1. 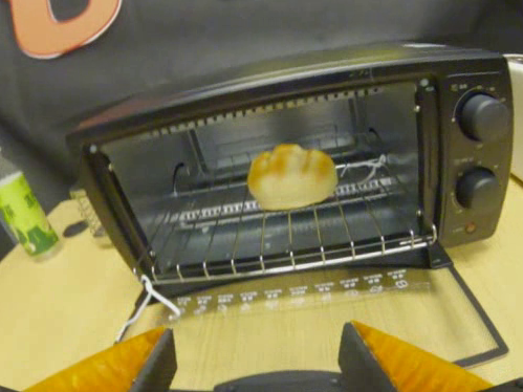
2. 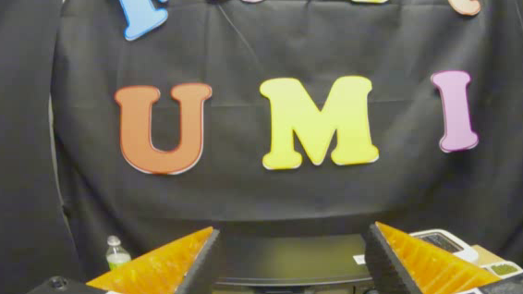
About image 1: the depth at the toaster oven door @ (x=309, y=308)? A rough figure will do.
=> ~10 inches
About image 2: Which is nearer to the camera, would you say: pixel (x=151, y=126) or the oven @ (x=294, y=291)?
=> the oven @ (x=294, y=291)
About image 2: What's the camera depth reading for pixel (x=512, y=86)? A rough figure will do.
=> ~32 inches
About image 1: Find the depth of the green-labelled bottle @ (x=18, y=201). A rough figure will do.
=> ~15 inches
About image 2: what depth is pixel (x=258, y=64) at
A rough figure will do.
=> ~36 inches
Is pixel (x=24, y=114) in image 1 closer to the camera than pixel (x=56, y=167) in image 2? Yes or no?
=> yes
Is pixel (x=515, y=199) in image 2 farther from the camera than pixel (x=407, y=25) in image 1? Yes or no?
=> yes
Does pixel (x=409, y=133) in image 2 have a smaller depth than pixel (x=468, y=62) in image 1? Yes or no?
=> no
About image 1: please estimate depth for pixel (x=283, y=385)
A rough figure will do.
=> ~6 inches
